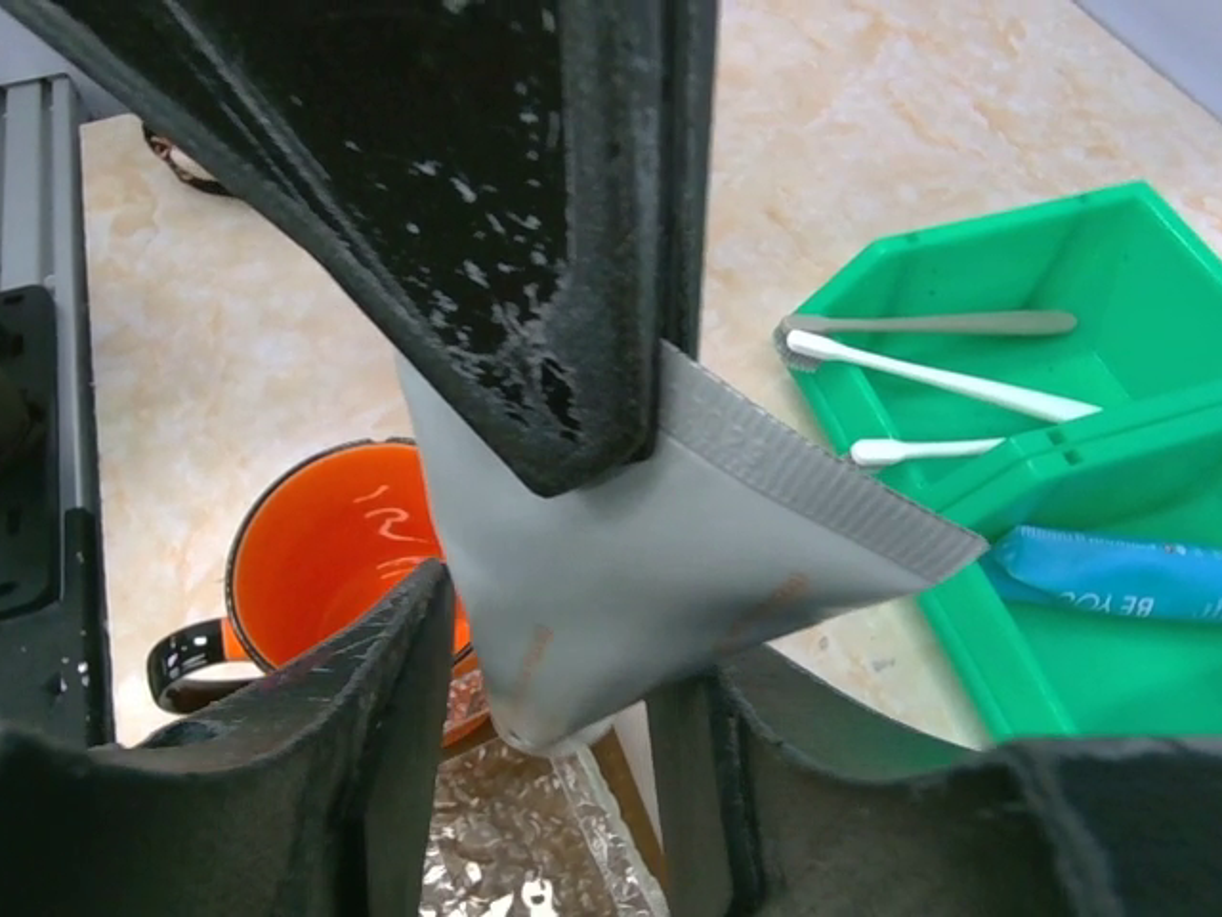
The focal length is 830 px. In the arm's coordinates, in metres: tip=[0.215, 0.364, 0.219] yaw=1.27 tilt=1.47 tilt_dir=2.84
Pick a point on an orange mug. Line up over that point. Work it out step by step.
Orange mug: pixel (335, 533)
Spot straight below the gripper: (551, 799)
Gap right in the image ≈ -0.077 m
Gap up in the image ≈ 0.076 m
Image right, in the arm's axes = (cos(yaw), sin(yaw)) = (cos(1.27), sin(1.27)) = (0.296, 0.955)
Image up, in the arm's axes = (-sin(yaw), cos(yaw)) = (-0.955, 0.296)
Move = gap right * image right + gap up * image up = -0.077 * (0.296, 0.955) + 0.076 * (-0.955, 0.296) = (-0.095, -0.051) m
Target = tip + move = (0.215, 0.364) + (-0.095, -0.051) = (0.120, 0.313) m
Distance to move = sqrt((-0.095)^2 + (-0.051)^2) = 0.108 m
Lined up to begin with (within 0.02 m)? 0.108 >= 0.02, so no
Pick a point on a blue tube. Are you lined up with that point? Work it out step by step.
Blue tube: pixel (1054, 568)
Spot straight below the gripper: (551, 799)
Gap right in the image ≈ 0.203 m
Gap up in the image ≈ 0.085 m
Image right, in the arm's axes = (cos(yaw), sin(yaw)) = (cos(1.27), sin(1.27)) = (0.296, 0.955)
Image up, in the arm's axes = (-sin(yaw), cos(yaw)) = (-0.955, 0.296)
Move = gap right * image right + gap up * image up = 0.203 * (0.296, 0.955) + 0.085 * (-0.955, 0.296) = (-0.021, 0.219) m
Target = tip + move = (0.215, 0.364) + (-0.021, 0.219) = (0.194, 0.583) m
Distance to move = sqrt((-0.021)^2 + 0.219^2) = 0.220 m
Lined up (within 0.02 m)? 0.220 >= 0.02, so no
